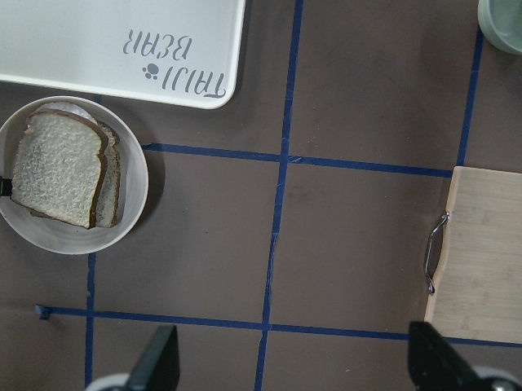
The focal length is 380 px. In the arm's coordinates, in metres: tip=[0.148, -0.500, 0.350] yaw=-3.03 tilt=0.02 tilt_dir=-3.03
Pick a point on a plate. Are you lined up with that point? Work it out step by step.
Plate: pixel (57, 236)
Where the gripper would land: (267, 214)
Gap right in the picture ~ -0.278 m
Gap up in the picture ~ -0.024 m
Picture right, in the arm's axes = (cos(yaw), sin(yaw)) = (cos(-3.03), sin(-3.03)) = (-0.994, -0.111)
Picture up, in the arm's axes = (-sin(yaw), cos(yaw)) = (0.111, -0.994)
Move = gap right * picture right + gap up * picture up = -0.278 * (-0.994, -0.111) + (-0.024) * (0.111, -0.994) = (0.274, 0.055) m
Target = tip + move = (0.148, -0.500) + (0.274, 0.055) = (0.422, -0.445) m
Length of the move = sqrt(0.274**2 + 0.055**2) = 0.279 m
Lined up (within 0.02 m)? 0.279 >= 0.02, so no
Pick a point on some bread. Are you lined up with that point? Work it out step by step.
Bread: pixel (60, 162)
Where the gripper would land: (267, 214)
Gap right in the picture ~ -0.246 m
Gap up in the picture ~ 0.074 m
Picture right, in the arm's axes = (cos(yaw), sin(yaw)) = (cos(-3.03), sin(-3.03)) = (-0.994, -0.111)
Picture up, in the arm's axes = (-sin(yaw), cos(yaw)) = (0.111, -0.994)
Move = gap right * picture right + gap up * picture up = -0.246 * (-0.994, -0.111) + 0.074 * (0.111, -0.994) = (0.253, -0.046) m
Target = tip + move = (0.148, -0.500) + (0.253, -0.046) = (0.401, -0.546) m
Length of the move = sqrt(0.253**2 + (-0.046)**2) = 0.257 m
Lined up (within 0.02 m)? 0.257 >= 0.02, so no
